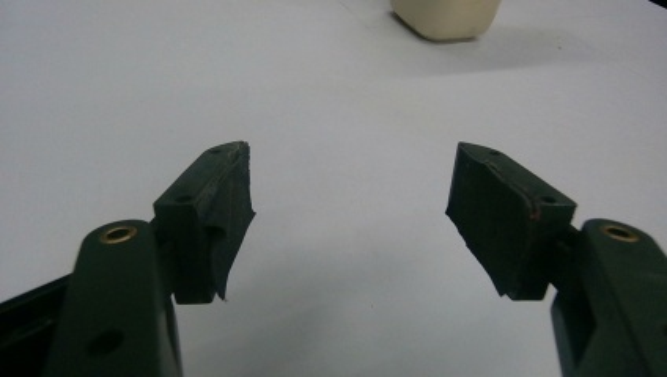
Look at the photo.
What is the distance between the surface at (276, 204) and the surface at (320, 47), measured point to point, in mm?
approximately 165 millimetres
Which sits further from the lens, the surface at (134, 85) or the surface at (623, 82)?
the surface at (623, 82)
please estimate depth for the surface at (320, 47)
(Unit: mm)
approximately 274 millimetres
Which is nearest the camera out of the surface at (27, 190) and the surface at (236, 65)?
the surface at (27, 190)
